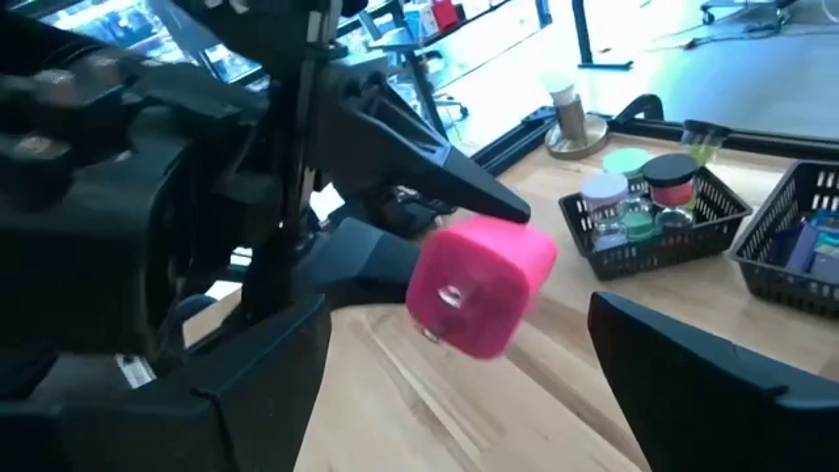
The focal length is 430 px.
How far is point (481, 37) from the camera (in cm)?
376.0
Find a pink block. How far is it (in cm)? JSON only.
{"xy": [485, 264], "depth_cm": 12.3}
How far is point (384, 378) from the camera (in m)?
0.46
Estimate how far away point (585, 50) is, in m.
3.22
